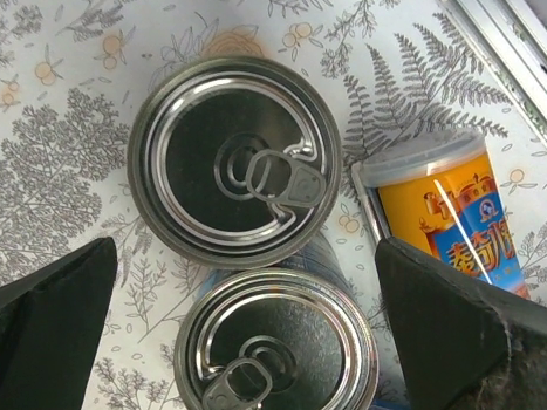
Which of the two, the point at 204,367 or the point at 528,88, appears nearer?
the point at 204,367

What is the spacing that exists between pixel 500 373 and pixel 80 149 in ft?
0.893

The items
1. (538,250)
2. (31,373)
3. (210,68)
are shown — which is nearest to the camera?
(31,373)

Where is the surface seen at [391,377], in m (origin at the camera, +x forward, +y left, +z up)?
(0.313, -0.078, -0.115)

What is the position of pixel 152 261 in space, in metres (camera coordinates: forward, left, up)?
(0.300, 0.080, -0.037)

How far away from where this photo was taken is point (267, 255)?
0.187 meters

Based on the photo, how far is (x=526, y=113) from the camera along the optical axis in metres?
0.284

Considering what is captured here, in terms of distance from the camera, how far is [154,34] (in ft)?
0.907

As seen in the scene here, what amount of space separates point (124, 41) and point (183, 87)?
131 millimetres

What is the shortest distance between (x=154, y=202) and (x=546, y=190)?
0.244 m

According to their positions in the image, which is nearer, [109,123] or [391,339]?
[109,123]

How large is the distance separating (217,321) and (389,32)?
0.650ft

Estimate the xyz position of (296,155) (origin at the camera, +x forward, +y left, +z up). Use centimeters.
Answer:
(18.2, -0.9, 2.0)

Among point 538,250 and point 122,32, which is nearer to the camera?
point 122,32

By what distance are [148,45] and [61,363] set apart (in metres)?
0.222

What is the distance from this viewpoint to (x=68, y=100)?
0.929ft

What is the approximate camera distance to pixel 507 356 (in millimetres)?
78

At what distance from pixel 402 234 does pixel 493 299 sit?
151 mm

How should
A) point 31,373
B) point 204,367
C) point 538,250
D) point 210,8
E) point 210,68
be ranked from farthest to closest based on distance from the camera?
point 538,250 → point 210,8 → point 204,367 → point 210,68 → point 31,373

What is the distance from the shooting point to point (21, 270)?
0.990 ft

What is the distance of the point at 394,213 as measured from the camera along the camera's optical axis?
0.242 metres

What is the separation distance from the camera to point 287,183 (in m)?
0.184

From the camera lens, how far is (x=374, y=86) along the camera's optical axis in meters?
0.282
